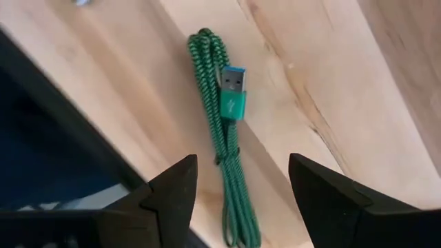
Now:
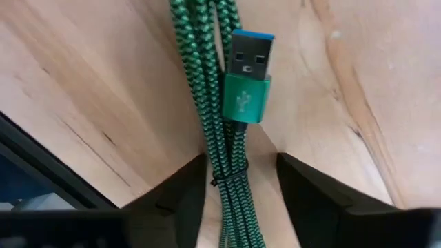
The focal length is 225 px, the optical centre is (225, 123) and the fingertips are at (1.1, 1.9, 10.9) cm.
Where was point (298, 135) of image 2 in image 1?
[273, 132]
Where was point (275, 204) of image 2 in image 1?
[263, 183]
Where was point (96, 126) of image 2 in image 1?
[143, 129]
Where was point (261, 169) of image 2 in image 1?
[251, 156]
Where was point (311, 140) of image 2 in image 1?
[282, 135]
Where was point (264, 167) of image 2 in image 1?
[253, 155]
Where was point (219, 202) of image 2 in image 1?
[222, 179]
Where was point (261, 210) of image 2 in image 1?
[253, 188]
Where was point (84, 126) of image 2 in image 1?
[136, 129]
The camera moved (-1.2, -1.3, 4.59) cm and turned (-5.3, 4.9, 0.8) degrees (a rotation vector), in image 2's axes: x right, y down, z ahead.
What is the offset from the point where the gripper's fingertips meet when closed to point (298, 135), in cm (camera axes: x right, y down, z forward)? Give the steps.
Match in image 1: (273, 132)
Lens distortion: small
Corrected for the turn = (273, 132) rotated by (5.3, -4.9, -0.8) degrees = (253, 111)
Disparity in x = 253 - 298 = -45 px
Pixels from centre = 253 - 225 = 28 px
Depth = (focal length * move right - pixels from centre * move ahead) / disparity = (225 * (-1.2) - 28 * 4.59) / (-45) = (-270 - 128.52) / (-45) = -398.52 / (-45) = 8.9 cm
Right of the camera = (x - centre x) * depth / focal length = (298 - 225) * 8.9 / 225 = 2.9 cm
Down from the camera = (y - centre y) * depth / focal length = (135 - 123) * 8.9 / 225 = 0.5 cm
From the fingertips = (right, down, depth) - fingertips = (2.9, 0.5, 8.9) - (1.1, 1.9, 10.9) = (1.8, -1.4, -2.0) cm
Between the fingers? no
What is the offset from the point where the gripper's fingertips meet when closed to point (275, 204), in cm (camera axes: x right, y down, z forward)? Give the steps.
Match in image 1: (263, 183)
Lens distortion: small
Corrected for the turn = (263, 183) rotated by (5.3, -4.9, -0.8) degrees = (244, 160)
Disparity in y = 160 - 204 = -44 px
Pixels from centre = 160 - 123 = 37 px
Depth = (focal length * move down - pixels from centre * move ahead) / disparity = (225 * (-1.3) - 37 * 4.59) / (-44) = (-292.5 - 169.83) / (-44) = -462.33 / (-44) = 10.5 cm
Right of the camera = (x - centre x) * depth / focal length = (275 - 225) * 10.5 / 225 = 2.3 cm
Down from the camera = (y - centre y) * depth / focal length = (204 - 123) * 10.5 / 225 = 3.8 cm
From the fingertips = (right, down, depth) - fingertips = (2.3, 3.8, 10.5) - (1.1, 1.9, 10.9) = (1.2, 1.9, -0.4) cm
Between the fingers? maybe
